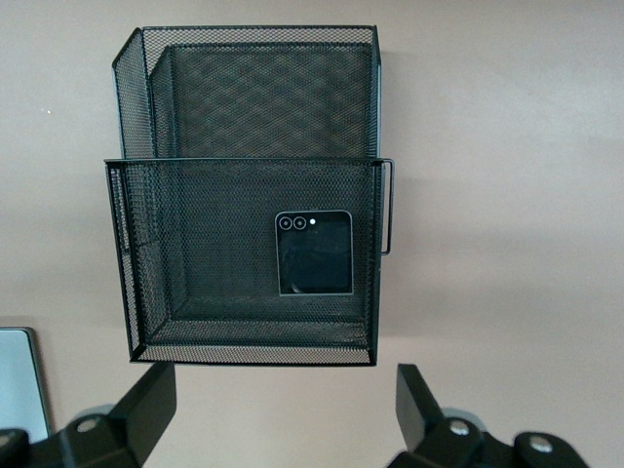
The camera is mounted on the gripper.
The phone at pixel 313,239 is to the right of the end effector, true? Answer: Yes.
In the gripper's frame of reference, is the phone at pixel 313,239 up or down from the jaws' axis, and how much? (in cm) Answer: up by 3.4
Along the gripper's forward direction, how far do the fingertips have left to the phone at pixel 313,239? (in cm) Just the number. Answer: 19.7
